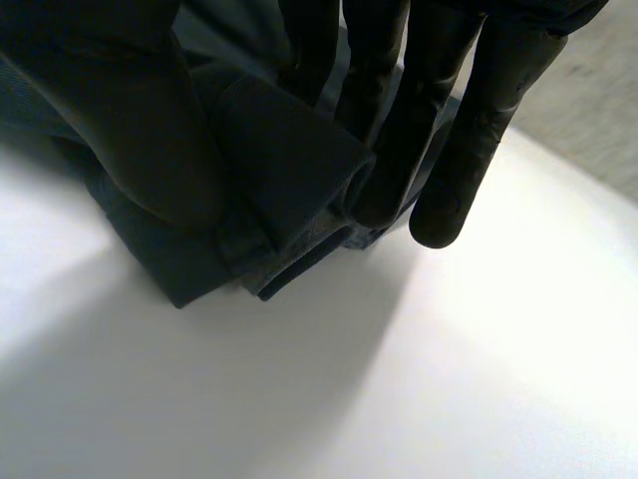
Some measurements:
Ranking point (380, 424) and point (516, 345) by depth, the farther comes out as point (516, 345).
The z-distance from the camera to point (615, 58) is 0.53 meters.
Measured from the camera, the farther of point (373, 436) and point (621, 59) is point (621, 59).
